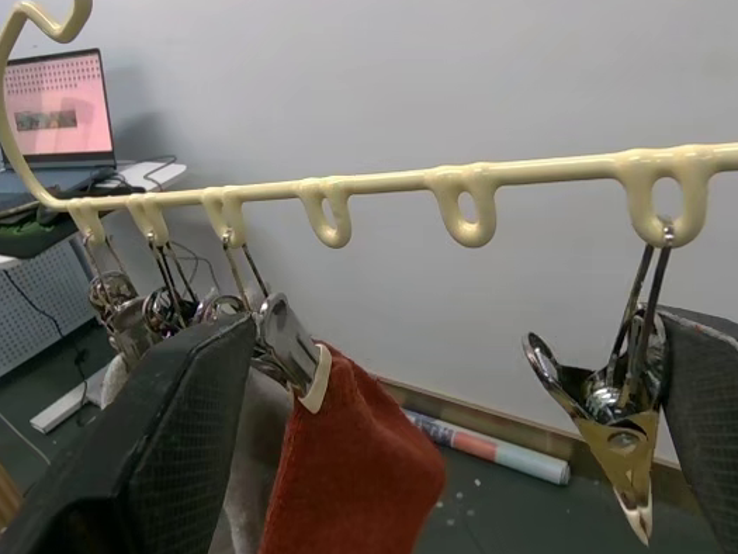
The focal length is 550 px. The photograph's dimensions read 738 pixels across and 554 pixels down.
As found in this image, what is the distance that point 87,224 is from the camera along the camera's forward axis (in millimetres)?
175

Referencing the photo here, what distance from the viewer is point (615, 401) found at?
10.3 cm

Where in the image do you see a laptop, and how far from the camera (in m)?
[55,93], 1.149 m

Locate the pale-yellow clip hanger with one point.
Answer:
(554,170)

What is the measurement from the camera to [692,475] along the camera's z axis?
8.4 centimetres

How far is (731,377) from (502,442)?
1.152m

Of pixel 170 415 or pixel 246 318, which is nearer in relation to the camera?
pixel 170 415

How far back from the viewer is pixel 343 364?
165 mm

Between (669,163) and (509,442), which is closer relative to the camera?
(669,163)

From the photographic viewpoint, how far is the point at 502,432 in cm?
114.8

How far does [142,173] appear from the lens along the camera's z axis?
1.083m

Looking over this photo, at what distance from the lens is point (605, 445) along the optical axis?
106mm

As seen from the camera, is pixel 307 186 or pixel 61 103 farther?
pixel 61 103

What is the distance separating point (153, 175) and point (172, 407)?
1.091 m

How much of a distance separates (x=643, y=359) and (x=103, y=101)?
1.221 metres

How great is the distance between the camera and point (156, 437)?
6.6 centimetres

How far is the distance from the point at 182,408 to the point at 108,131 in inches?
47.02

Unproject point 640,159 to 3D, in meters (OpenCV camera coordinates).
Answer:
(0.048, -0.021, 0.094)

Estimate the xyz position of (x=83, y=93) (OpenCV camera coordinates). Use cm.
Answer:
(-57.6, -37.1, 112.4)

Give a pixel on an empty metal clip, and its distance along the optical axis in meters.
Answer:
(623, 437), 0.103 meters
